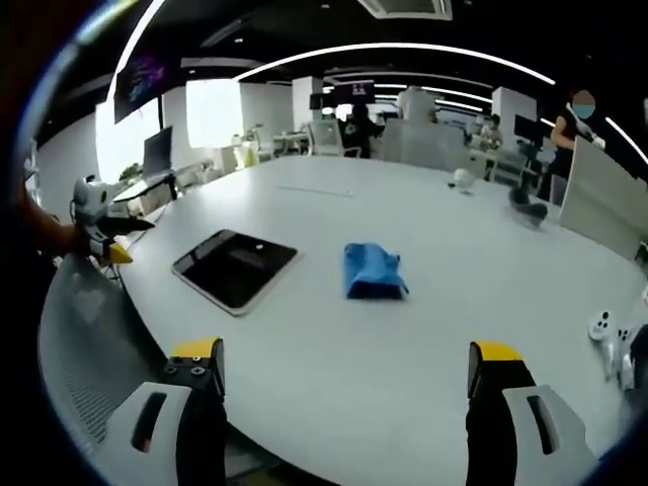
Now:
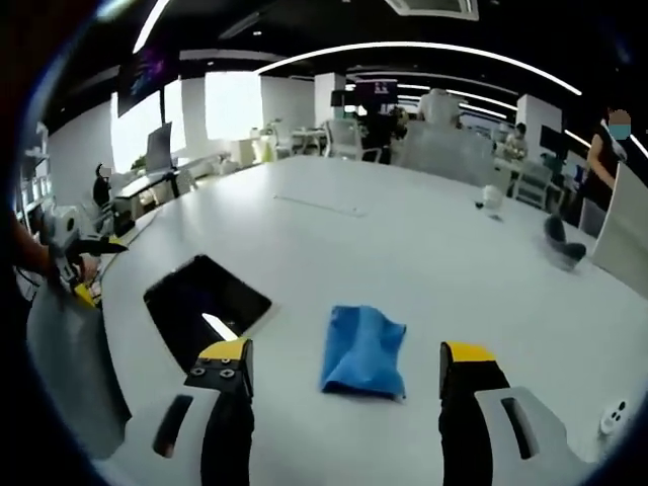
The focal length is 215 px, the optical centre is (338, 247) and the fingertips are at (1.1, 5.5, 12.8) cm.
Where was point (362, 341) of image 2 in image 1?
[371, 260]
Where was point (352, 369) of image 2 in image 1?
[368, 273]
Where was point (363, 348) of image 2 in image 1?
[373, 265]
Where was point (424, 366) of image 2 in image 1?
[421, 288]
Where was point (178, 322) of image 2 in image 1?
[215, 276]
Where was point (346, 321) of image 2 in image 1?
[357, 253]
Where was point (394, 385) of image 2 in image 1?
[399, 282]
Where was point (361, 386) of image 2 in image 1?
[377, 281]
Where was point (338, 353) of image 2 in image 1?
[354, 271]
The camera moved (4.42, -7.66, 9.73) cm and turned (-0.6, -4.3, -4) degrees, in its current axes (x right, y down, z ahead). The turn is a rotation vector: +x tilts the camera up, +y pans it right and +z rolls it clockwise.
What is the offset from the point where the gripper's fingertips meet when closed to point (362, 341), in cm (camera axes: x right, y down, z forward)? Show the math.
Same point in image 1: (371, 260)
Lens distortion: too large to triangulate
Depth ≈ 20.3 cm
Right of the camera ≈ 2.5 cm
Down from the camera ≈ 9.6 cm
From the fingertips = (right, down, depth) − fingertips = (2.5, 9.6, 20.3) − (1.1, 5.5, 12.8) = (1.4, 4.1, 7.5) cm
Between the fingers? no
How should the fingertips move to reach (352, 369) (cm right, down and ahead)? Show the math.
Same point in image 1: (368, 273)
Lens distortion: too large to triangulate
Depth ≈ 17.5 cm
Right of the camera ≈ 1.4 cm
Down from the camera ≈ 11.2 cm
From the fingertips = (right, down, depth) − fingertips = (1.4, 11.2, 17.5) − (1.1, 5.5, 12.8) = (0.3, 5.7, 4.7) cm
Between the fingers? no
